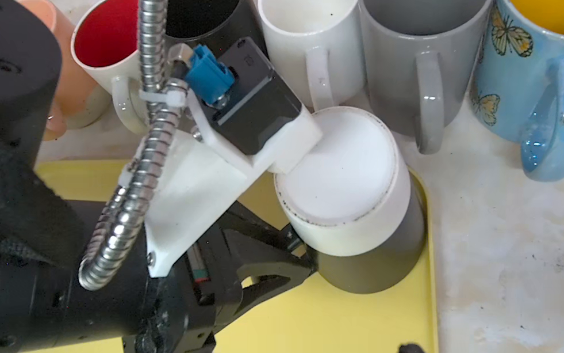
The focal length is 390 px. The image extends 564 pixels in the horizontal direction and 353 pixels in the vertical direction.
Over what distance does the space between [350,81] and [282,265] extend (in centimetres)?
16.0

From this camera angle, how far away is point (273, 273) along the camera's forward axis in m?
0.23

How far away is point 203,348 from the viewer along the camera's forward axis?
18.2 centimetres

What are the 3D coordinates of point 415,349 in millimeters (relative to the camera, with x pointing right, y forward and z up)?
(31, 89, -37)

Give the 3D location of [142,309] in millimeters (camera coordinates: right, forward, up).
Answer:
(-64, 189, -57)

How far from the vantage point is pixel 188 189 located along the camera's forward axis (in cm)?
16.4

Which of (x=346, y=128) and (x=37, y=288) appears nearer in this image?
(x=37, y=288)

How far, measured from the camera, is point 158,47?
0.13 metres

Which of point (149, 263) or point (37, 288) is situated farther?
point (149, 263)

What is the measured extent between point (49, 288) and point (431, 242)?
0.22 m

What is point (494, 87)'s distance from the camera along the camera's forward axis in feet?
0.82

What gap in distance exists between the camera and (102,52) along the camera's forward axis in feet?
1.19

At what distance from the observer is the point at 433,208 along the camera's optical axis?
287 mm

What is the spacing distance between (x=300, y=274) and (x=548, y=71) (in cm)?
18.2

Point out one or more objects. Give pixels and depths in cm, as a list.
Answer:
- mug (344, 177): 20.2 cm
- yellow tray (308, 327): 27.8 cm

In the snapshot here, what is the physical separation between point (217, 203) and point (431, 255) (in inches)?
6.55

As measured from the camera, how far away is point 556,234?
0.26 meters
